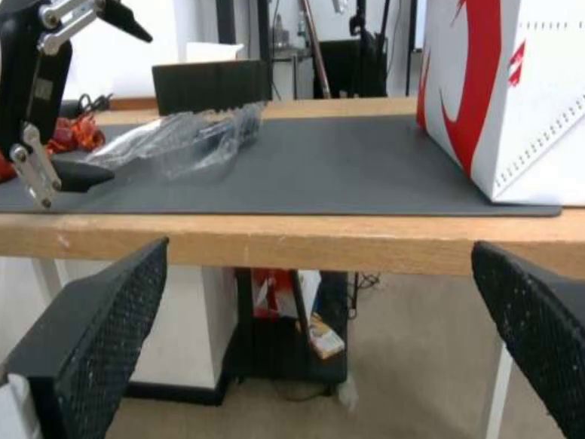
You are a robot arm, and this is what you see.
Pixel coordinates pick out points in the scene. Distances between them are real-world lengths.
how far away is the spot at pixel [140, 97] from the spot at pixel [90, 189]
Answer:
About 618mm apart.
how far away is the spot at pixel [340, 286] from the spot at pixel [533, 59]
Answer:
About 1370mm apart.
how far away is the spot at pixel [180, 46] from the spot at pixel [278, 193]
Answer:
About 720mm apart.
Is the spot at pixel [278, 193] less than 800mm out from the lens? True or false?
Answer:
True.
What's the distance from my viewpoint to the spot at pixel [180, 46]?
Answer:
Roughly 926mm from the viewpoint.
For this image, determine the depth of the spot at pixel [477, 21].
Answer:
300mm, roughly.
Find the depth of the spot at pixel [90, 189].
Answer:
It's about 367mm away.
